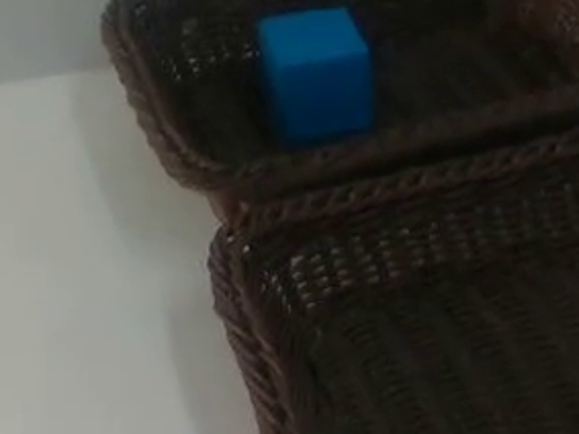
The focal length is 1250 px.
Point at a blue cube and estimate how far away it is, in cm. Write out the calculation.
Position in the image: (316, 74)
Edges: (261, 85), (370, 67)
Apparent size = √((370 − 261)² + (85 − 67)²) = 110 px
Real size ≈ 5.9 cm
Depth = focal length × real size ÷ apparent size = 1250 × 5.9 ÷ 110 = 67.0 cm
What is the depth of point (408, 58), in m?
0.744
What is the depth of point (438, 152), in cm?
60.1
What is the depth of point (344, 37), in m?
0.663
